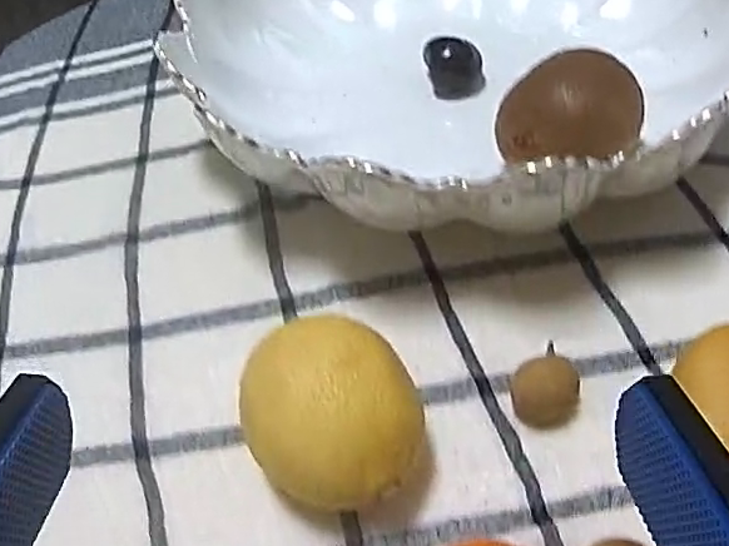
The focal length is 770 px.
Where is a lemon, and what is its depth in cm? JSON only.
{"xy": [335, 428], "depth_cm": 20.4}
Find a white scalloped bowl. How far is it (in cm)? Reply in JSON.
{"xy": [292, 50], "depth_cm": 40.2}
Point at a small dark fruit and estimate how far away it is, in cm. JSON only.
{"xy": [452, 66], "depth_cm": 35.9}
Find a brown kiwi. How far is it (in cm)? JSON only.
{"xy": [578, 100], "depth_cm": 28.2}
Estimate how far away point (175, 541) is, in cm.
22.6
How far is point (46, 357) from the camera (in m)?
0.289
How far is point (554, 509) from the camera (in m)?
0.220
